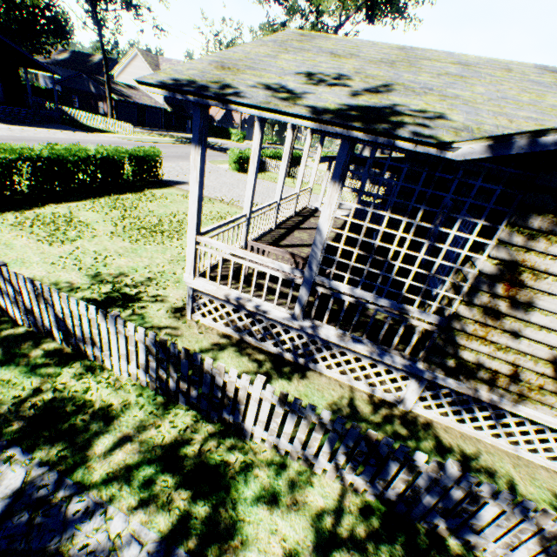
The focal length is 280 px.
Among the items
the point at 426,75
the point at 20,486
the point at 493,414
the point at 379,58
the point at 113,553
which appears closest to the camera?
the point at 113,553

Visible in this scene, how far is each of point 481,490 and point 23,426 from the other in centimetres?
593

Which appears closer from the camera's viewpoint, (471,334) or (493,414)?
(471,334)

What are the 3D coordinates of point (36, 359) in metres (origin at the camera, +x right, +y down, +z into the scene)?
(-4.20, 1.40, 4.84)

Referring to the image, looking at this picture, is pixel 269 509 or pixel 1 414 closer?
pixel 269 509

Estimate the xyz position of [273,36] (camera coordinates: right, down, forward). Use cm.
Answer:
(-12, -615, 710)

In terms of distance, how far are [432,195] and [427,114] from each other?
220 inches

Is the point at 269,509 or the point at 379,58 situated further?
the point at 379,58

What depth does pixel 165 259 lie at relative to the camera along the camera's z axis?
8.81 metres

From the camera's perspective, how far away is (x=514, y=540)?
330 centimetres

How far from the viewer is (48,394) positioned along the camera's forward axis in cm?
429

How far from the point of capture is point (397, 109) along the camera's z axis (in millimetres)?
3900

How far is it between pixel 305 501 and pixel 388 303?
317 cm

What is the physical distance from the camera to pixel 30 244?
8.00 metres

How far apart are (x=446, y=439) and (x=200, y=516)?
4350 mm

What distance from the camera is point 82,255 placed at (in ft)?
26.5

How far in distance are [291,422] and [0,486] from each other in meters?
3.52

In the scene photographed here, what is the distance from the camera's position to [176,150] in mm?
30891

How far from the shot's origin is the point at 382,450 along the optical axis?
346 centimetres

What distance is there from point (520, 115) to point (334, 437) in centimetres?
526

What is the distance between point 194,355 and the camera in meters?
3.97

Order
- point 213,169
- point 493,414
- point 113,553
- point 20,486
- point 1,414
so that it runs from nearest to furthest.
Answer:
point 113,553 < point 20,486 < point 1,414 < point 493,414 < point 213,169

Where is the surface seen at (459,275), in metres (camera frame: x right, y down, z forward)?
(3.11, -0.05, 4.79)
